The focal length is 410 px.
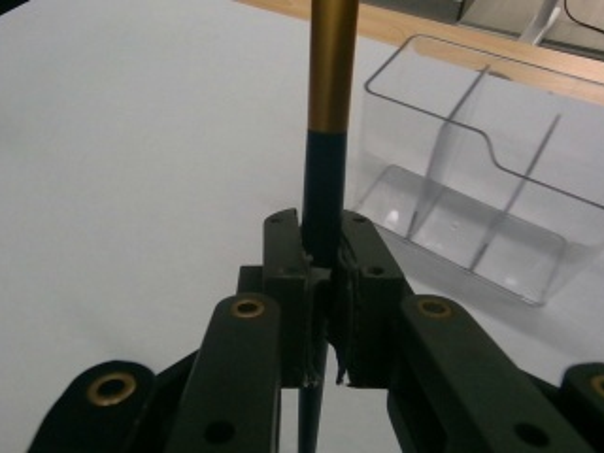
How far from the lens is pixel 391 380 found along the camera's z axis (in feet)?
0.256

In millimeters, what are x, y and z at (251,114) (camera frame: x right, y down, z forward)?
(-44, -97, 353)

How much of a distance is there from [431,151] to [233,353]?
0.171 m

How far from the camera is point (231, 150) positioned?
328 mm

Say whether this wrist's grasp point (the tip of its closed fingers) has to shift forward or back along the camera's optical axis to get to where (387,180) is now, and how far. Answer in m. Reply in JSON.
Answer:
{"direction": "forward", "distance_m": 0.128}

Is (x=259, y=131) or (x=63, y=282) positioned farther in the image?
(x=259, y=131)

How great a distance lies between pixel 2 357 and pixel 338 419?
200mm

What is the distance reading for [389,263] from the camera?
8.3cm

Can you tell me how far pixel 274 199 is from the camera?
0.973ft

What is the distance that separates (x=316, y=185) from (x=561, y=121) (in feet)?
0.639

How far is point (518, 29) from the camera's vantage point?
1.625 metres

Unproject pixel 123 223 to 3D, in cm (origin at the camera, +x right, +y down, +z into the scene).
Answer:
(-12.9, -0.2, 28.8)

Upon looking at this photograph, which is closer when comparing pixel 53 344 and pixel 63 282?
pixel 53 344

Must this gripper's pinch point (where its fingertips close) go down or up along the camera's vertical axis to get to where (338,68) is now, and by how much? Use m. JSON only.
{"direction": "up", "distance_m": 0.035}

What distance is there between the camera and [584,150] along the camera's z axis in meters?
0.225

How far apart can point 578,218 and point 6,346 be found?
0.313 meters

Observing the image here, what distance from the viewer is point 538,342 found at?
0.232 meters

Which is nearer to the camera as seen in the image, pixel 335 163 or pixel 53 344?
pixel 335 163

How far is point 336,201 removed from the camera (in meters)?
0.087

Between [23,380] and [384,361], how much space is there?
23.6cm

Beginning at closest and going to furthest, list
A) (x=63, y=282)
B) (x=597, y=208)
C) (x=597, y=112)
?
(x=597, y=208) < (x=597, y=112) < (x=63, y=282)

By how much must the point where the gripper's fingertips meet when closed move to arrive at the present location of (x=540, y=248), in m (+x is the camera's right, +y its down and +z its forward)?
(0.117, 0.004, 0.098)

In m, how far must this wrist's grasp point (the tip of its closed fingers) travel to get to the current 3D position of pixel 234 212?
0.185

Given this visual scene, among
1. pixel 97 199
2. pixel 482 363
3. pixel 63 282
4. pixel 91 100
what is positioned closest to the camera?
pixel 482 363

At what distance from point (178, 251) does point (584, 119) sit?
0.796ft

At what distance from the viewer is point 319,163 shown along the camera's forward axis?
8.4 cm

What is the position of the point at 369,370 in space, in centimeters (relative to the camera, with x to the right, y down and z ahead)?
(1.3, 2.8, 8.0)
